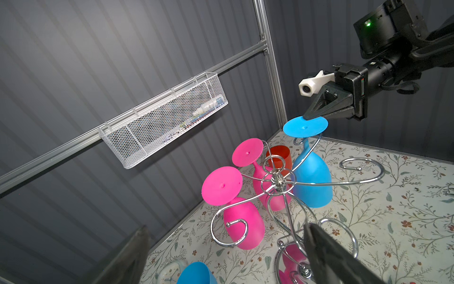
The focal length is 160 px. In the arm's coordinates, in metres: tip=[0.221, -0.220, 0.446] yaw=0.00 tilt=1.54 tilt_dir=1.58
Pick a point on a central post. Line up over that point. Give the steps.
Central post: pixel (278, 181)
Spot straight below the gripper: below the picture
Offset right in the picture: about 0.048 m
Offset up in the picture: about 0.134 m
Picture right, in the arm's axes = (cos(yaw), sin(yaw)) = (cos(0.00), sin(0.00)) = (1.000, 0.000)
Picture up, in the arm's axes = (-sin(yaw), cos(yaw)) = (0.000, 1.000)
Move = offset right * picture right + offset up * picture up = 0.048 * (1.000, 0.000) + 0.134 * (0.000, 1.000) = (0.048, 0.134) m
New position = tip + move = (0.221, -0.220) + (0.048, 0.134) = (0.269, -0.086) m
Distance to move = sqrt(0.048^2 + 0.134^2) = 0.142 m
Lined up before moving (within 0.02 m)? 0.142 >= 0.02, so no
